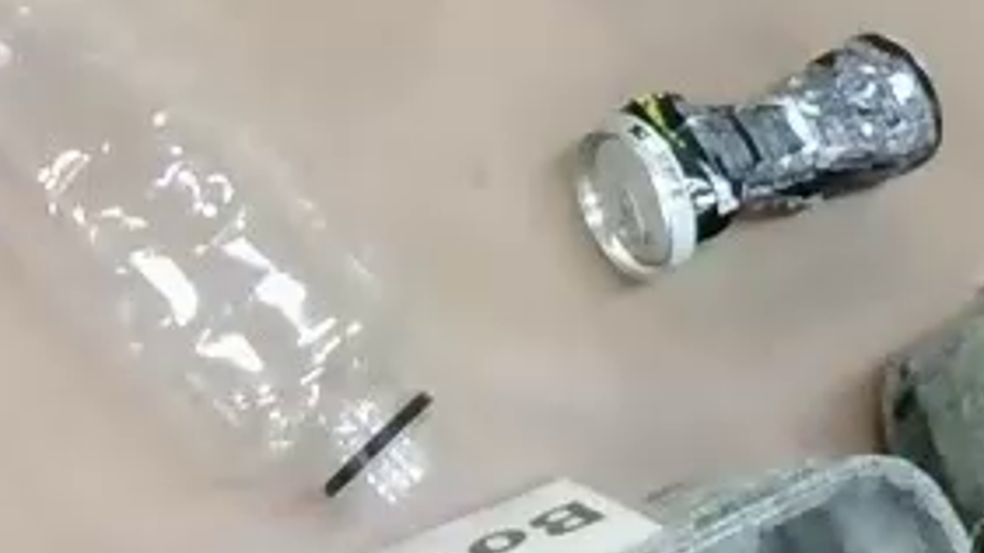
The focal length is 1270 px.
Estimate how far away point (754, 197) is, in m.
0.425
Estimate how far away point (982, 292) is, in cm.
49.0
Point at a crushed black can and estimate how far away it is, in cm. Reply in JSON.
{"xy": [670, 173], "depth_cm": 40.1}
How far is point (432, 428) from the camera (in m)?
0.407
